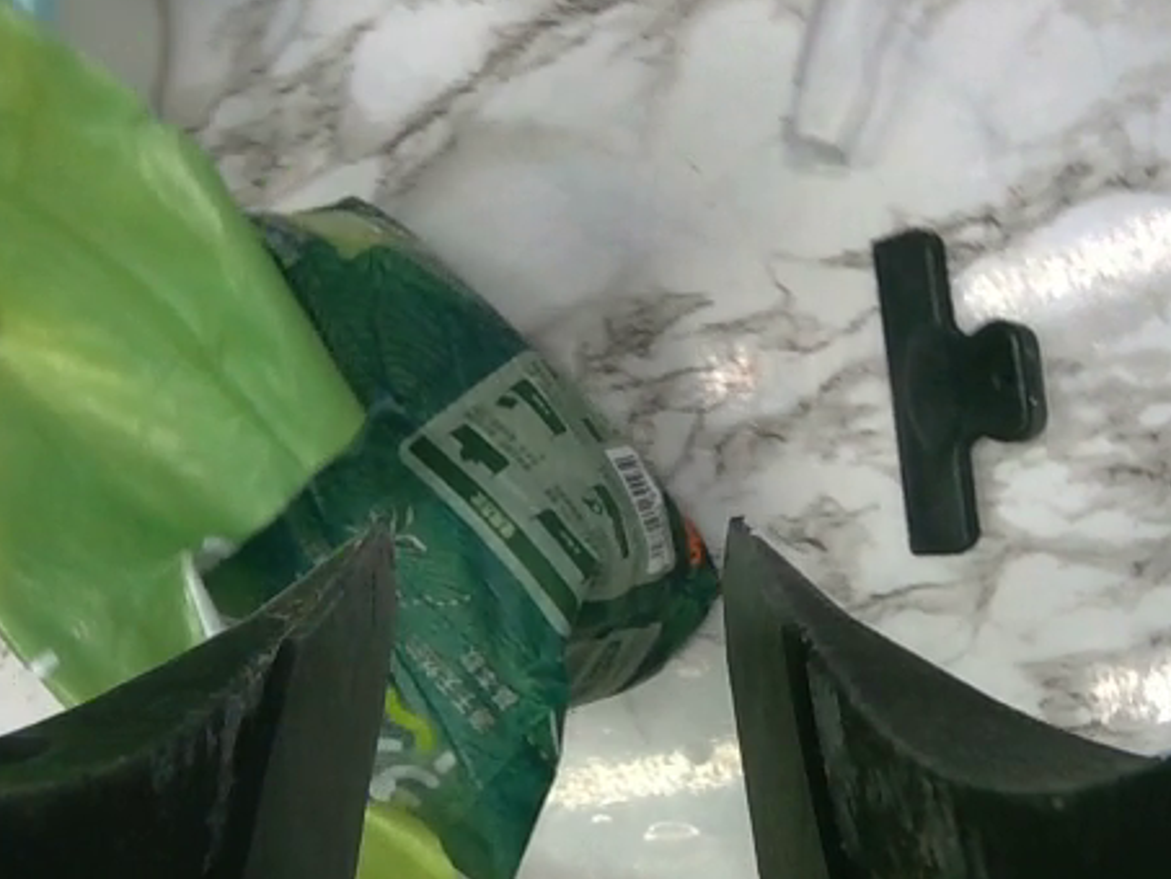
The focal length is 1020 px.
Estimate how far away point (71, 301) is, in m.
0.229
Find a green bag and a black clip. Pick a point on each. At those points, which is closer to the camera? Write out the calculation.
Green bag: at (554, 575), depth ≈ 25.5 cm
Black clip: at (962, 389), depth ≈ 30.6 cm
Compare the depths: 25.5 < 30.6
Answer: green bag
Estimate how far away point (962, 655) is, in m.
0.317
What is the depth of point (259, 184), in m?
0.422
